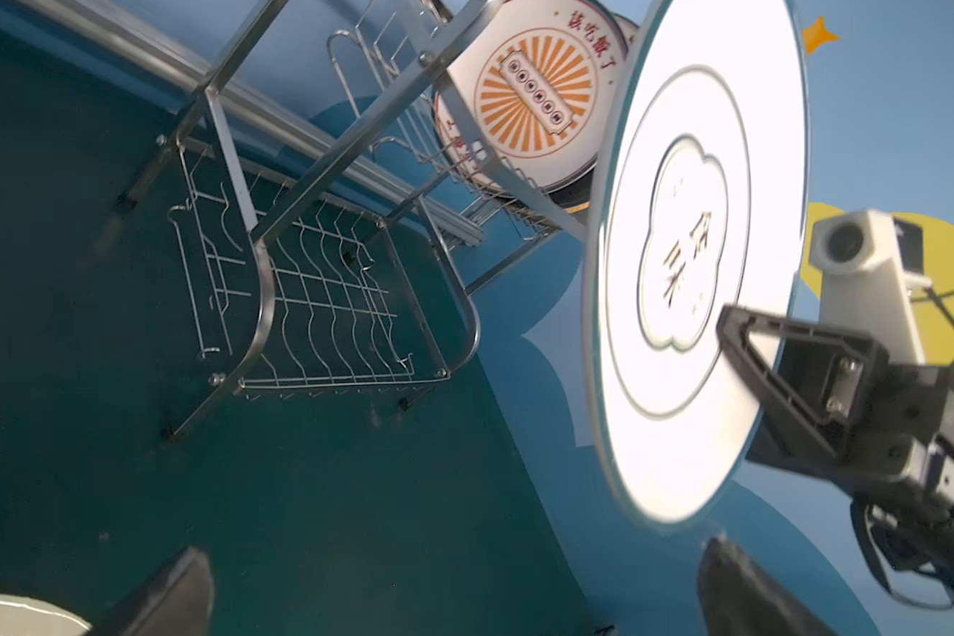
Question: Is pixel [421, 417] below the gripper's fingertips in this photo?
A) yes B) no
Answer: B)

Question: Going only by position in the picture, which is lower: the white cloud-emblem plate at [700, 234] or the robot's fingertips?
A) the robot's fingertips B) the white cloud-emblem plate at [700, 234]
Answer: A)

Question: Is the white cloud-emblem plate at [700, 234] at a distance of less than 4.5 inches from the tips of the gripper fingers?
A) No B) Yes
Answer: A)

